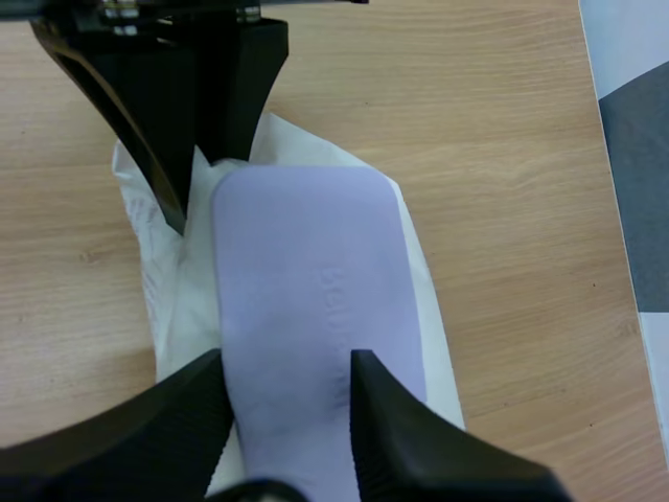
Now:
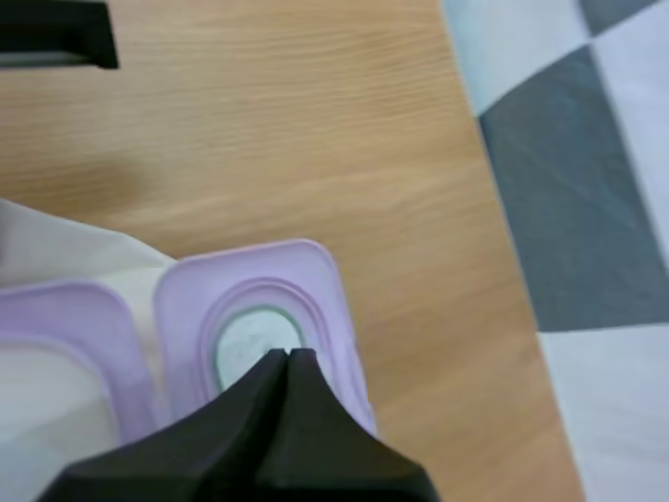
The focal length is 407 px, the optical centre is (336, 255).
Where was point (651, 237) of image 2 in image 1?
out of view
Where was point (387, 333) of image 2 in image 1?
[501, 289]
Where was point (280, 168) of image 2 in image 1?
[423, 130]
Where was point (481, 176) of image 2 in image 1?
[598, 157]
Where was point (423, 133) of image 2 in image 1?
[549, 111]
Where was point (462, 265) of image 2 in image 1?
[573, 238]
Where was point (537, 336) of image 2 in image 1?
[637, 315]
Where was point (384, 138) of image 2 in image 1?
[513, 112]
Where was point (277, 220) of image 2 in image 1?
[418, 176]
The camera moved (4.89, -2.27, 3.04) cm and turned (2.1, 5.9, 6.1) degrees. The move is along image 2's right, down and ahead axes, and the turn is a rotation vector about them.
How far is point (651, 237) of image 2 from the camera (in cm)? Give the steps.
Match in image 1: out of view, so can't triangulate
Depth ~ 20.8 cm
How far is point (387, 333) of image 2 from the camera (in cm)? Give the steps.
Match in image 1: (501, 289)
Lens distortion: small
Without the rotation = (501, 289) rotated by (-2.1, -5.9, -6.1) degrees = (458, 288)
Disparity in x = 458 - 387 = 71 px
Pixels from centre = 458 - 336 = 122 px
Depth = (focal length * move right - pixels from centre * move ahead) / disparity = (407 * 4.89 - 122 * 3.04) / 71 = (1990.23 - 370.88) / 71 = 1619.35 / 71 = 22.8 cm
